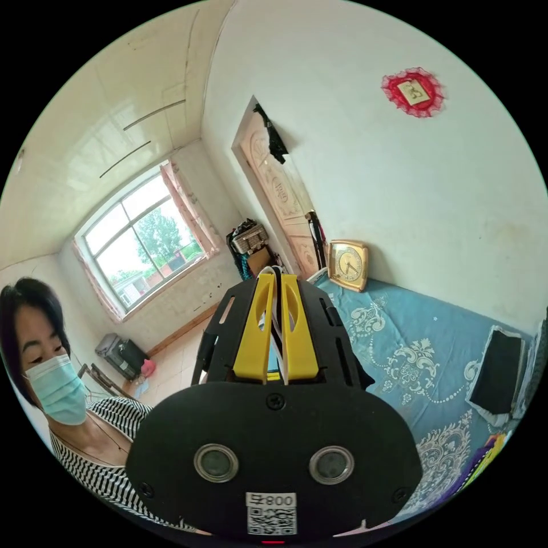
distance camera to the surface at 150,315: 9.8 ft.
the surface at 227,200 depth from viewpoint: 9.4 ft.
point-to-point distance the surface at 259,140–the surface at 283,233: 4.1 ft.
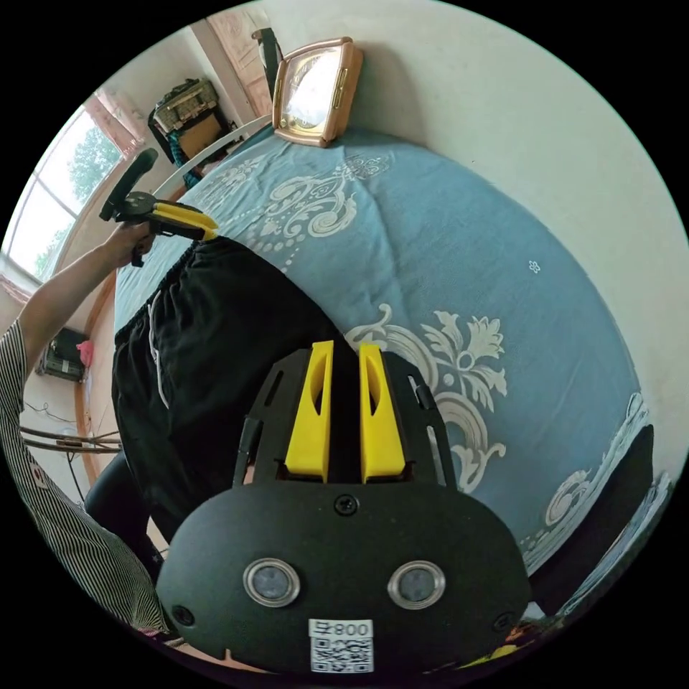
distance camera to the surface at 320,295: 0.8 ft.
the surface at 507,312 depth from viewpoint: 0.7 ft.
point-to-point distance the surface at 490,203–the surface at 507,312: 0.7 ft.
